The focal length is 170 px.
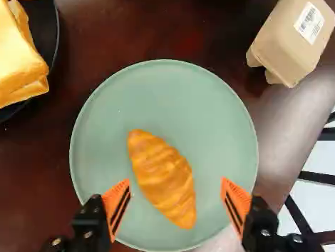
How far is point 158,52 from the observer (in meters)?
0.26

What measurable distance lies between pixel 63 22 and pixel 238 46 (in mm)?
258

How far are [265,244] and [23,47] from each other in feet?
0.85

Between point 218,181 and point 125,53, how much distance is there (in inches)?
8.84

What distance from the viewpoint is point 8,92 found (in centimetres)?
17.7

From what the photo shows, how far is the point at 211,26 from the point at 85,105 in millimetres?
228

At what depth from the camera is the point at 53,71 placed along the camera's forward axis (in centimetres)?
22.9

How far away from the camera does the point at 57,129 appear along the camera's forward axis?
0.711ft

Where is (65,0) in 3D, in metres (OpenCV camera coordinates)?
(-0.133, -0.163, 0.249)

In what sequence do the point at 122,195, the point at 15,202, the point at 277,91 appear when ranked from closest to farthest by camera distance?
the point at 122,195 < the point at 15,202 < the point at 277,91

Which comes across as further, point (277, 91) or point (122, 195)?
point (277, 91)

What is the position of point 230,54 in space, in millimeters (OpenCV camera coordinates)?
(103, -114, 288)

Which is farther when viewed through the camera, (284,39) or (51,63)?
(284,39)

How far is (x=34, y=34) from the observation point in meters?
0.23

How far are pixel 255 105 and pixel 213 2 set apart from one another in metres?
0.18

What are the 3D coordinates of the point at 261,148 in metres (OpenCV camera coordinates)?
(0.156, 0.038, 0.271)

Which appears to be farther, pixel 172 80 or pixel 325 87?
pixel 325 87

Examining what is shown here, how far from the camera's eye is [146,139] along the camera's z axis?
20.4 cm

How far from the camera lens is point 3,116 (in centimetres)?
19.4

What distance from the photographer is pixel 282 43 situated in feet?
0.77

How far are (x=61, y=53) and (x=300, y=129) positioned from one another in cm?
38.9

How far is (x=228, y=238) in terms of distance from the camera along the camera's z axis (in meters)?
0.23

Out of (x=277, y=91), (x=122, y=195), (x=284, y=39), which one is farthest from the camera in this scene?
(x=277, y=91)
